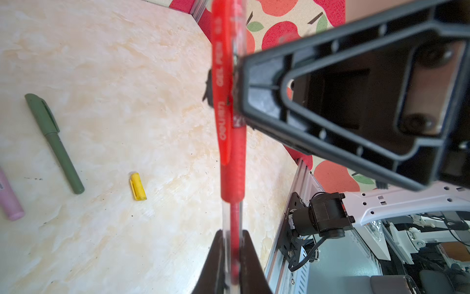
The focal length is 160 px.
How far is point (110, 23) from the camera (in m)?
0.370
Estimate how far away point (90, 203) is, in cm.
21.3
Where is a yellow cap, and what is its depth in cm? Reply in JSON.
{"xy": [136, 184], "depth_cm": 25.0}
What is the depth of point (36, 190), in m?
0.189
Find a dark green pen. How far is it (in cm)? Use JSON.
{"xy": [38, 105], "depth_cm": 21.5}
